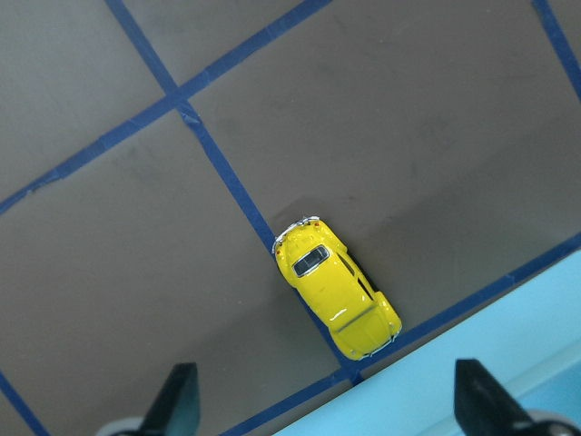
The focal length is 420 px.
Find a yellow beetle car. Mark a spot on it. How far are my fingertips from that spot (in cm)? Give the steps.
Where the fingertips would meet: at (324, 373), depth ≈ 16.0 cm
Yellow beetle car: at (361, 322), depth ≈ 28.4 cm
Ahead = object depth − fingertip depth = 28.4 − 16.0 = 12.4 cm
Right of the fingertips ≈ 3.4 cm
Down from the fingertips ≈ 1.2 cm
Straight-line distance = √(ahead² + right² + down²) = √(12.4² + 3.4² + 1.2²) = 12.9 cm
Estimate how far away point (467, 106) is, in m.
0.29
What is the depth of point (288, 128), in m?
0.29
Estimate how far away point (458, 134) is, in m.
0.29
